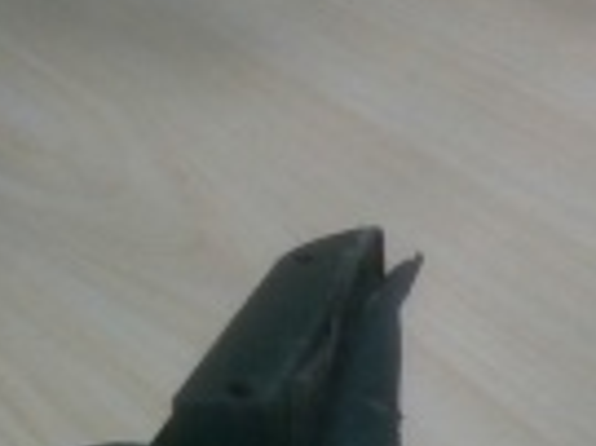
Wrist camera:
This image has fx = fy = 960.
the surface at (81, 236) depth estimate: 22.6cm
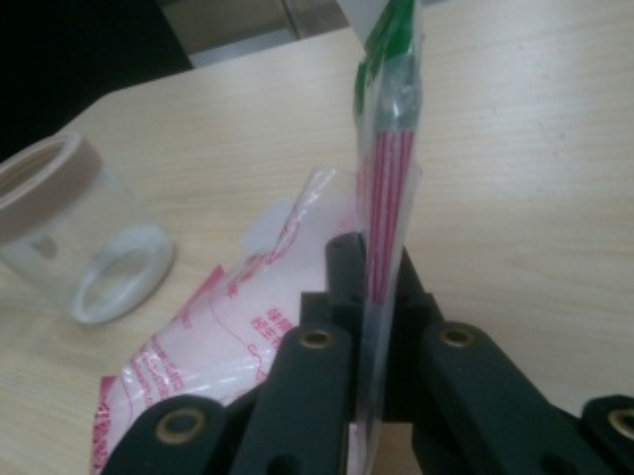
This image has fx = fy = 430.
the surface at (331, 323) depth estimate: 8.1cm
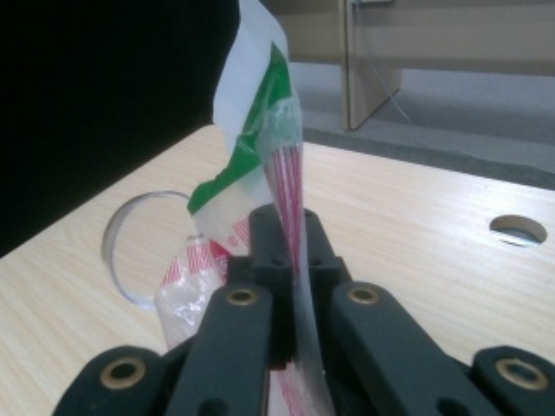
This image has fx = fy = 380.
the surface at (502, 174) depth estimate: 146.3cm
